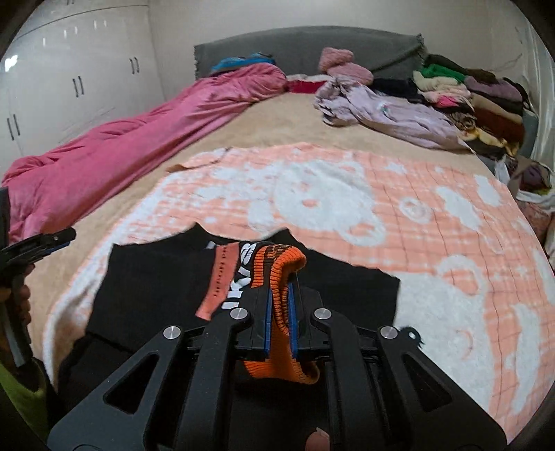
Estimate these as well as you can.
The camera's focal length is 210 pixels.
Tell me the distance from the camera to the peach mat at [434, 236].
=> The picture puts the peach mat at [434, 236] at a depth of 27.3cm.
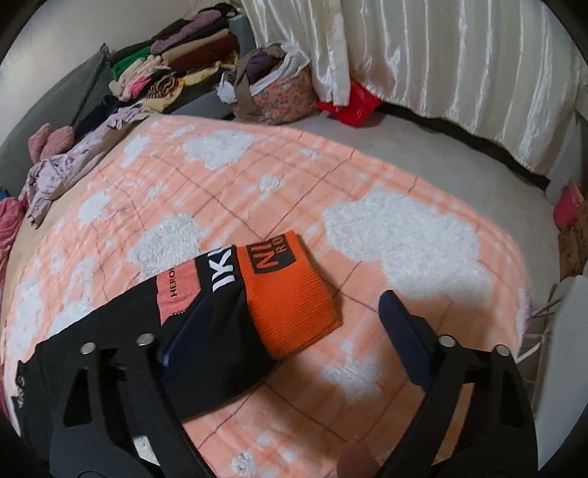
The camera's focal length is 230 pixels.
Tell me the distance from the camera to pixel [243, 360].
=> The picture puts pixel [243, 360] at a depth of 12.6cm.
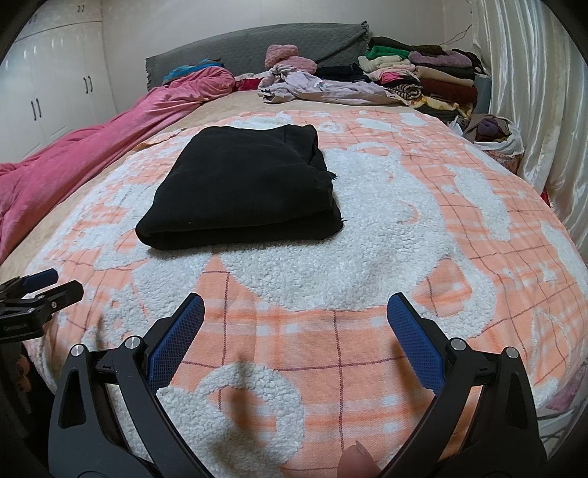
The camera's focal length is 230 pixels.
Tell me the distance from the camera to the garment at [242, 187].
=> The picture puts the garment at [242, 187] at a depth of 19.1cm.
